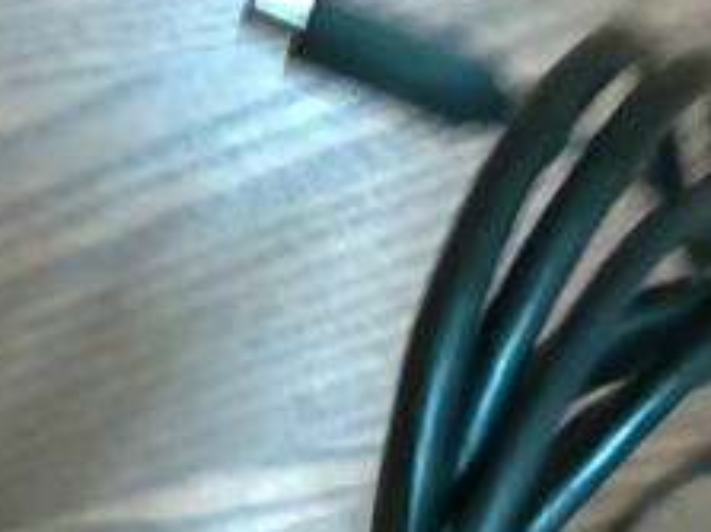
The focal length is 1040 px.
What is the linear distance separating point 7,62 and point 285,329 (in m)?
0.108

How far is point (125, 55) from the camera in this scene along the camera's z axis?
301mm

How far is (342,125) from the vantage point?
0.315m

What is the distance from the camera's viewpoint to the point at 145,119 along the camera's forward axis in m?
0.302

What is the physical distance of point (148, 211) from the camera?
30.3 cm

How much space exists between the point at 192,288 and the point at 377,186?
6.4cm

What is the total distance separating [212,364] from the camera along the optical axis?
1.011 ft

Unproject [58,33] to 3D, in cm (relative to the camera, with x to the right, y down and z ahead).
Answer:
(-8.3, -6.5, 29.6)

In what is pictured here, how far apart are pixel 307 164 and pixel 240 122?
0.023 meters

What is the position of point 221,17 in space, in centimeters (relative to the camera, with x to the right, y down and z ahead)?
(-3.9, -7.2, 30.6)

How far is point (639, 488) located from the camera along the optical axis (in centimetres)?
34.1

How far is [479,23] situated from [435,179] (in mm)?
50

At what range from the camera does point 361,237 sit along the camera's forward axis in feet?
1.041

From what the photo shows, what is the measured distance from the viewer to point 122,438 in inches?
11.92

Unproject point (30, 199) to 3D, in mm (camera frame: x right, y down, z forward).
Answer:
(-91, -18, 296)

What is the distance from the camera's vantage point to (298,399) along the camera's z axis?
1.030ft

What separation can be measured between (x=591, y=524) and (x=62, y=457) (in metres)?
0.170
